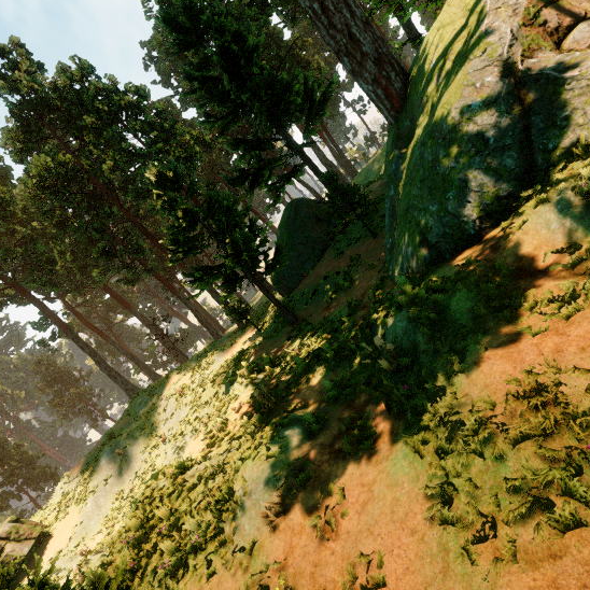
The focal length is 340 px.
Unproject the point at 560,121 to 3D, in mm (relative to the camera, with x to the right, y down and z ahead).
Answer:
(4761, -3125, 5969)

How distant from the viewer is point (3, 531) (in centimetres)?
2183

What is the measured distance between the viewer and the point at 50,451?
73712 millimetres

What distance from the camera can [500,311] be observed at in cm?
520

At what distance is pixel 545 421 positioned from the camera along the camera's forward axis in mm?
3534

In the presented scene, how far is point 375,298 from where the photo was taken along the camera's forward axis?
10.9 meters

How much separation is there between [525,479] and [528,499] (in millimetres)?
255

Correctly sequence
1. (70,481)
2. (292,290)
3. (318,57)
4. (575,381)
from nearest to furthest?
1. (575,381)
2. (292,290)
3. (70,481)
4. (318,57)

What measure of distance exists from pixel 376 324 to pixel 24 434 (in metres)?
90.2

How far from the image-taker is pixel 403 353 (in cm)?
676

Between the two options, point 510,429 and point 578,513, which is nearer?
point 578,513

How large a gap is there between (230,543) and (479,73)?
35.5 feet

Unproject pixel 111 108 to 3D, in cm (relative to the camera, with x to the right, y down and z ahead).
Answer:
(-1346, -1378, 2491)

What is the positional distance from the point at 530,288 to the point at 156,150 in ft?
85.9

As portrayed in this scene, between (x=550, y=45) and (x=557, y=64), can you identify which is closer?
(x=557, y=64)

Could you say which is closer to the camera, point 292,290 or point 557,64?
point 557,64

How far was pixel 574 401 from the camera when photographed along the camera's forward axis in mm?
3449

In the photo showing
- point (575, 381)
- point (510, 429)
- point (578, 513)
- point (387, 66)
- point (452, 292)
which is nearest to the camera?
point (578, 513)

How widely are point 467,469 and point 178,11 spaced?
4640 centimetres

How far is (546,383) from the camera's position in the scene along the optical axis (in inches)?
145

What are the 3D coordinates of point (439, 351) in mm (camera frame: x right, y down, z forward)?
(2464, 945, 5860)

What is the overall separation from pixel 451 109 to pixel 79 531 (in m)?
28.6

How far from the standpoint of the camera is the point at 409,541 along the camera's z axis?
417 cm
